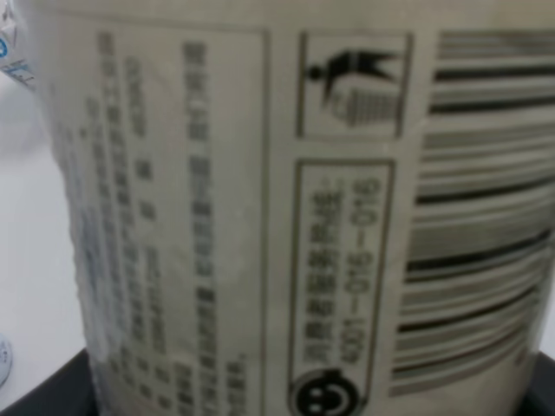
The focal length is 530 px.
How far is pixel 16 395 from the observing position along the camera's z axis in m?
0.376

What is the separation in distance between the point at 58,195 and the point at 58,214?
0.016 metres

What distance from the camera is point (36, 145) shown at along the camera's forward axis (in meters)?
0.433

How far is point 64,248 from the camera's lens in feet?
1.317

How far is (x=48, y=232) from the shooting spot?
0.408 metres

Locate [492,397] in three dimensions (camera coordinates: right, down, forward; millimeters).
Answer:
(30, 27, 75)

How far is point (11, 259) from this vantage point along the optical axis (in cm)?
40.8

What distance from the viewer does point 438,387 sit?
7.1 centimetres

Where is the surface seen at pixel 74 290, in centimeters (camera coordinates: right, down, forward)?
(-15.0, 6.0, 38.9)

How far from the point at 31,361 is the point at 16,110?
0.208 metres

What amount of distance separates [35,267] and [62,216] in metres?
0.043

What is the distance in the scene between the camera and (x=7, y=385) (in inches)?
14.86

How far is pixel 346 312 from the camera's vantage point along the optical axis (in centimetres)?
6.6

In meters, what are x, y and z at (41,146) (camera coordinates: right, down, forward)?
(-0.193, -0.050, 0.431)

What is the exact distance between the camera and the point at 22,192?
1.389 feet

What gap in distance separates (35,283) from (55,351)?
5.5 cm
